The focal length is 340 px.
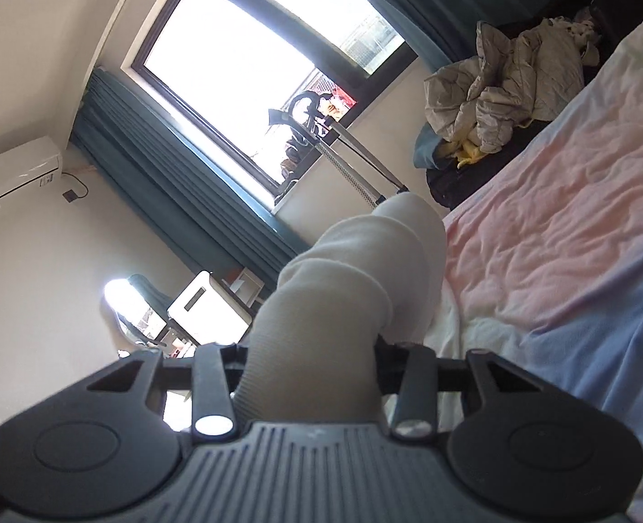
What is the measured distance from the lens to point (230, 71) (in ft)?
5.62

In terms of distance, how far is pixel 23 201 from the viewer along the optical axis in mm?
1438

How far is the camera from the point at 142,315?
1.67 meters

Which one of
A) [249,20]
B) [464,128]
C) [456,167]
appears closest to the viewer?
[464,128]

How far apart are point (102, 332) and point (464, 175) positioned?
1798mm

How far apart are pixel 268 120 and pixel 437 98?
68.6 centimetres

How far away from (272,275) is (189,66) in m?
1.42

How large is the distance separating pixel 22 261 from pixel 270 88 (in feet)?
5.62

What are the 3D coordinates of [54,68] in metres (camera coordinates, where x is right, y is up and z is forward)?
(-1.638, 1.164, 1.336)

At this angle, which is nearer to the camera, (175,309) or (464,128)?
(464,128)

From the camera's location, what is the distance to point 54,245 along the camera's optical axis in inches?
59.01

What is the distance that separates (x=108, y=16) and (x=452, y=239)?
209.2 cm

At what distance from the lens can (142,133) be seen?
68.84 inches

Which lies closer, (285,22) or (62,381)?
(62,381)

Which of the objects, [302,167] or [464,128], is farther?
[302,167]

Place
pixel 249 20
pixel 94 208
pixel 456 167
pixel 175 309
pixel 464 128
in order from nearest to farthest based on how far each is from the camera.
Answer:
pixel 464 128 < pixel 456 167 < pixel 175 309 < pixel 249 20 < pixel 94 208

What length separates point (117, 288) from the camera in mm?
1629

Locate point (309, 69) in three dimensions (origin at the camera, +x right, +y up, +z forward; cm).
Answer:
(-6.3, 103.3, 162.9)

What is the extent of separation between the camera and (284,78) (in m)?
1.69

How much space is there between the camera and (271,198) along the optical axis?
198.1 centimetres

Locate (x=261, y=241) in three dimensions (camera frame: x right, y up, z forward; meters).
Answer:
(-0.342, 0.112, 1.918)

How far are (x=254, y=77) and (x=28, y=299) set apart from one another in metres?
1.75

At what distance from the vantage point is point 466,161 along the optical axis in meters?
1.04
